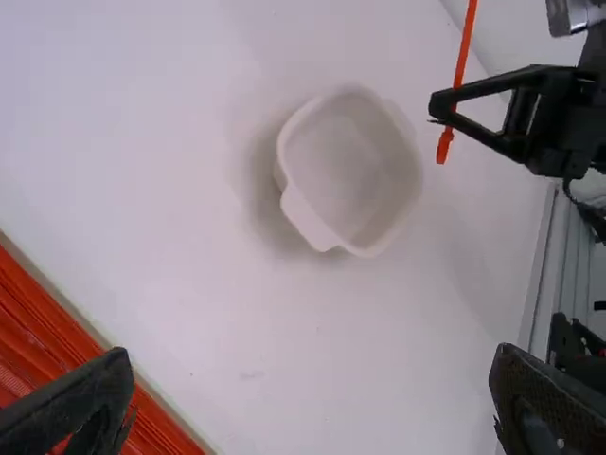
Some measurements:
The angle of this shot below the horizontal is 49°.
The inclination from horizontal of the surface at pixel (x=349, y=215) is 0°.
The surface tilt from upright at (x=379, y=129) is 20°.
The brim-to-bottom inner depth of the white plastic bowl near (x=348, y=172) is 4.1 cm.
